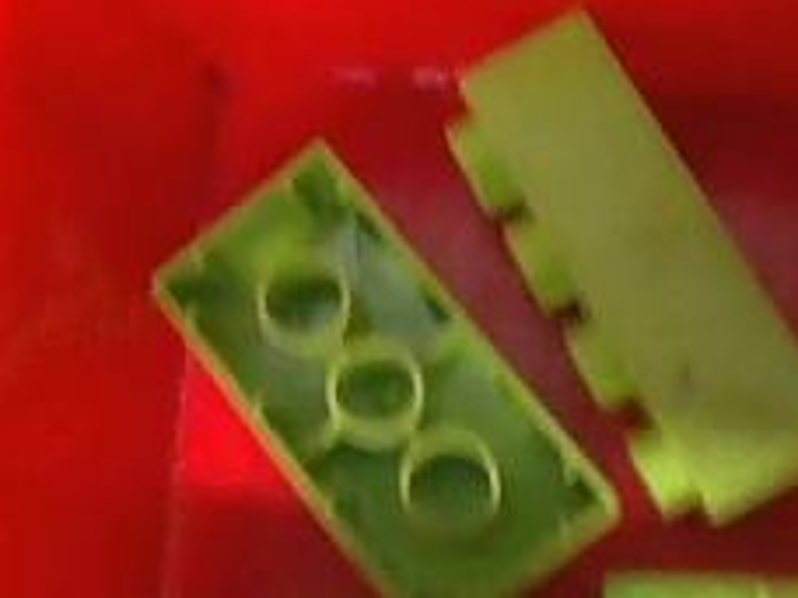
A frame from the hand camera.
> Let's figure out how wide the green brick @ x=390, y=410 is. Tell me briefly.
The green brick @ x=390, y=410: about 0.032 m.
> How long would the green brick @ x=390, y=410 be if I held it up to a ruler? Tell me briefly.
It measures roughly 0.064 m.
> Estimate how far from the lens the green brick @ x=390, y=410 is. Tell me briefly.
Depth: 0.185 m.
